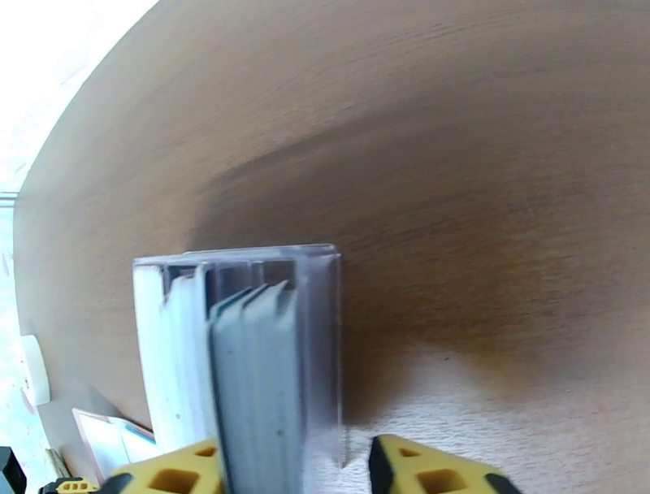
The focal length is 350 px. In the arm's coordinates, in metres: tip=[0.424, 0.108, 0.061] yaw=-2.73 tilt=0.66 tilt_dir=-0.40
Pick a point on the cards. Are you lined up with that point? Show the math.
Cards: at (252, 383)
Spot straight below the gripper: (383, 387)
Error right in the image ≈ -0.001 m
Error up in the image ≈ 0.028 m
Image right, in the arm's axes = (cos(yaw), sin(yaw)) = (cos(-2.73), sin(-2.73)) = (-0.916, -0.400)
Image up, in the arm's axes = (-sin(yaw), cos(yaw)) = (0.400, -0.916)
Move = error right · image right + error up · image up = -0.001 · (-0.916, -0.400) + 0.028 · (0.400, -0.916) = (0.012, -0.025) m
Target = tip + move = (0.424, 0.108) + (0.012, -0.025) = (0.436, 0.083) m
Length of the move = √(0.012² + (-0.025)²) = 0.028 m
Lined up (within 0.02 m)? 0.028 ≥ 0.02, so no
